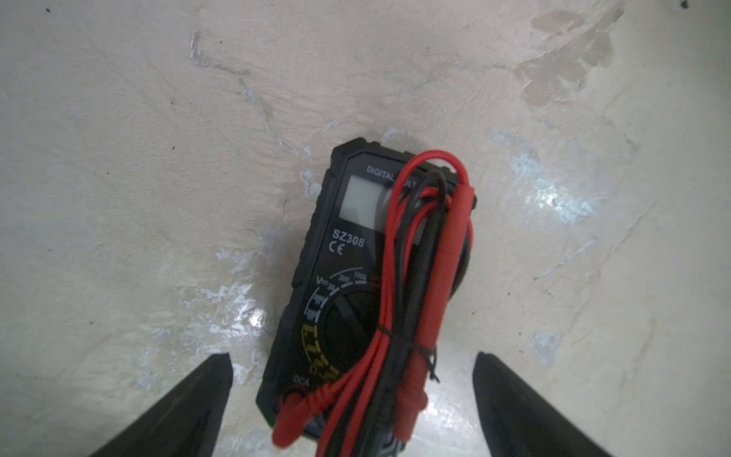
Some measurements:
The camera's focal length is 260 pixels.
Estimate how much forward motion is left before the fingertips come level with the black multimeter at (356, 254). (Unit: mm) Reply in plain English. Something like 28 millimetres.
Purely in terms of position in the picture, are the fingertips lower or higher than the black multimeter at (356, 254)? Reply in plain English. The fingertips are lower in the picture.
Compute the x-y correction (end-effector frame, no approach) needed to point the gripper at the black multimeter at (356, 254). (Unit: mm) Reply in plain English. Move 0 millimetres right and 29 millimetres up to align with the black multimeter at (356, 254).
